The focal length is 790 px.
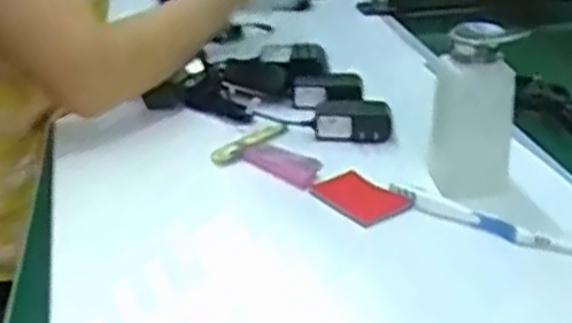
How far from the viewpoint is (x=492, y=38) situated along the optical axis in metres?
0.61

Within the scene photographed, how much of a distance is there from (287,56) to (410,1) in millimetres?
396

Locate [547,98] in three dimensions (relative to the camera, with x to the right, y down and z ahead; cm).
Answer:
(26.6, -6.4, 82.3)

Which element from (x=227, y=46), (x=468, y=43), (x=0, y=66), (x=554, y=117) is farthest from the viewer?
(x=227, y=46)

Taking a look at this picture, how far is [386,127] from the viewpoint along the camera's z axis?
0.75m

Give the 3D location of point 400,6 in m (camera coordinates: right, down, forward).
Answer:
(0.171, -0.232, 1.194)

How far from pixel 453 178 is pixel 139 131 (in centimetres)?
29.8

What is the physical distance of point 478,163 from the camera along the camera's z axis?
2.146 feet

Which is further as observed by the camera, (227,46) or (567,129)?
(227,46)

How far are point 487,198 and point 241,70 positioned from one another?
1.048ft

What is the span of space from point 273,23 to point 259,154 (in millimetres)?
384

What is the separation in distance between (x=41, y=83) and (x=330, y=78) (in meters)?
0.29

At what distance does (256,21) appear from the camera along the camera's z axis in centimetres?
102.0

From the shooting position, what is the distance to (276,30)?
41.93 inches

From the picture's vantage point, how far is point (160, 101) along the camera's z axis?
0.82m

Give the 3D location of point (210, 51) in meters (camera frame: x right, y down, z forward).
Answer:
(-0.094, -0.138, 0.988)

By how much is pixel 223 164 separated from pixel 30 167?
234 mm

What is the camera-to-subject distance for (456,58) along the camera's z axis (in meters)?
0.62

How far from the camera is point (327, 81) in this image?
0.81 meters

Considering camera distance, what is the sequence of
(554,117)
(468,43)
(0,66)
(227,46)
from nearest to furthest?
(468,43) < (0,66) < (554,117) < (227,46)

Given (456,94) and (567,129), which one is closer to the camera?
(456,94)

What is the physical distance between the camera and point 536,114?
0.83m

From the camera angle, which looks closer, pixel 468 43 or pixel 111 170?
pixel 468 43
